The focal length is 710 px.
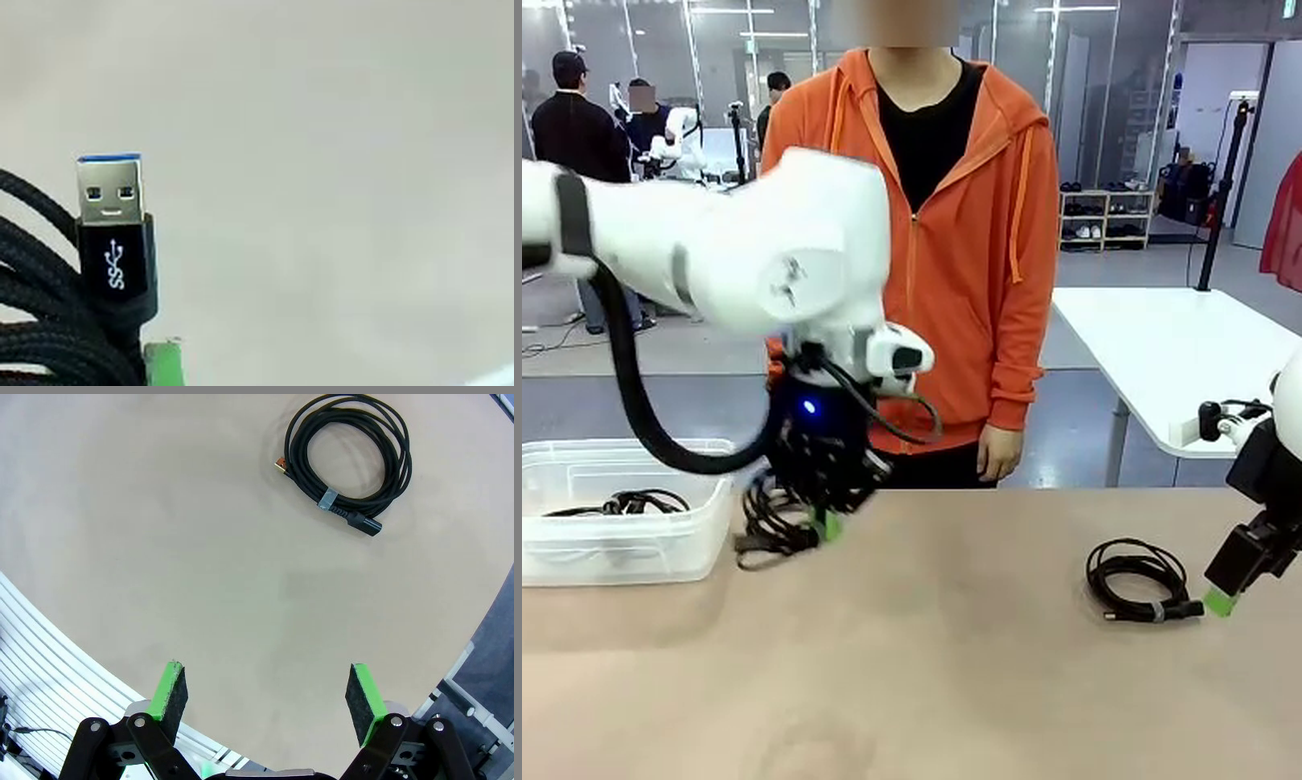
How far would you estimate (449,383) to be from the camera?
403 millimetres

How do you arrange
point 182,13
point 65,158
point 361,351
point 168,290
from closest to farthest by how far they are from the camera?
point 182,13 < point 65,158 < point 168,290 < point 361,351

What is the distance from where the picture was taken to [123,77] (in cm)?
30.5

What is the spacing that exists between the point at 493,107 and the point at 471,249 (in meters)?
0.076

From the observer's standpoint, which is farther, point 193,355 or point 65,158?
point 193,355

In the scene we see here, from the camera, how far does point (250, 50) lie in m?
0.308

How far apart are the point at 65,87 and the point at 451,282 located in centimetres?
22.2

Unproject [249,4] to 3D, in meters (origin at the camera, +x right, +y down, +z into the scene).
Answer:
(-0.002, -0.080, 0.300)

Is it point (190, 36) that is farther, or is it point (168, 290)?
point (168, 290)

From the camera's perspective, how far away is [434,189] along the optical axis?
348mm

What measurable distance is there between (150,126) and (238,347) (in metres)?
0.130

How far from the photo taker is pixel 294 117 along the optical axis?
0.324 meters

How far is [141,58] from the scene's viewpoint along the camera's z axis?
30.3 cm

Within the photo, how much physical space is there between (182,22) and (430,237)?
0.539 feet

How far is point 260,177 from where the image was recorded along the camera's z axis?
0.334m

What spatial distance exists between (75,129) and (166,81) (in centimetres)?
4.6

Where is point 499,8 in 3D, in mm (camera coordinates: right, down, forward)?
(115, -84, 314)

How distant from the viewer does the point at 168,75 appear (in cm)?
30.8

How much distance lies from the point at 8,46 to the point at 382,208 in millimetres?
191

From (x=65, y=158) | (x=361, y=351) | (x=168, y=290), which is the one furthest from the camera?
(x=361, y=351)

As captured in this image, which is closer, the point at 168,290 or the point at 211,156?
the point at 211,156

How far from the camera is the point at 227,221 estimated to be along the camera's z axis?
34.1cm

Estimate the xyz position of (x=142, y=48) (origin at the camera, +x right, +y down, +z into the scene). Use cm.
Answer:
(-4.8, -6.3, 30.1)
